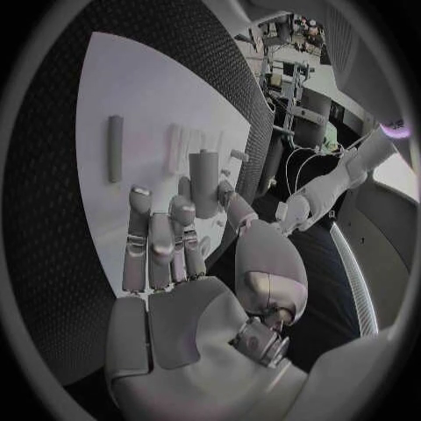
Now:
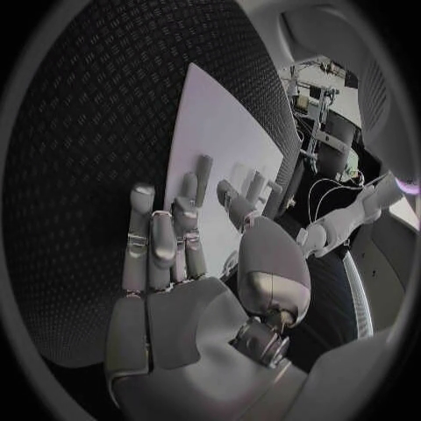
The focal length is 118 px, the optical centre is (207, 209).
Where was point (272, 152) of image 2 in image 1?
[232, 116]
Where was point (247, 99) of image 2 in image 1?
[180, 52]
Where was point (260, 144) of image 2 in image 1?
[211, 104]
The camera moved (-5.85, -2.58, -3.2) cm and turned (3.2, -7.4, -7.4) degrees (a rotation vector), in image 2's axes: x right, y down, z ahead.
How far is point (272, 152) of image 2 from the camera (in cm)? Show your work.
Match in image 1: (232, 116)
Lens distortion: too large to triangulate
Estimated depth ≈ 25.5 cm
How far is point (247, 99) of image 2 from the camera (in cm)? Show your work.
Match in image 1: (180, 52)
Lens distortion: too large to triangulate
Estimated depth ≈ 13.5 cm
